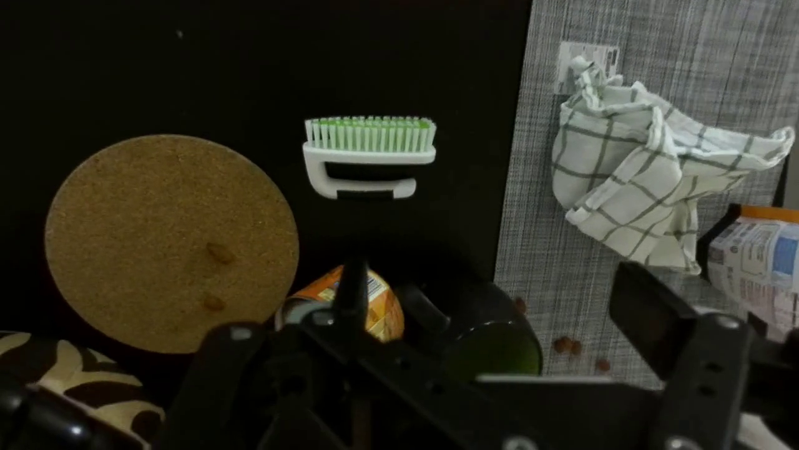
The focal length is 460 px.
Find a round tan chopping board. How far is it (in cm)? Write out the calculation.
Pixel: (173, 244)
Edges: (59, 289), (279, 192)
Span in the image = sqrt((279 - 59)^2 + (289 - 192)^2) = 240 px
Actual span ≈ 17.8 cm
Depth = focal length * actual span / span in the image = 460 * 17.8 / 240 = 34.1 cm
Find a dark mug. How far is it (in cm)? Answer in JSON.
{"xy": [467, 325], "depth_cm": 33.7}
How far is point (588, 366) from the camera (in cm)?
51.0
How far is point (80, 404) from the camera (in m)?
0.23
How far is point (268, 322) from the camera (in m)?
0.40
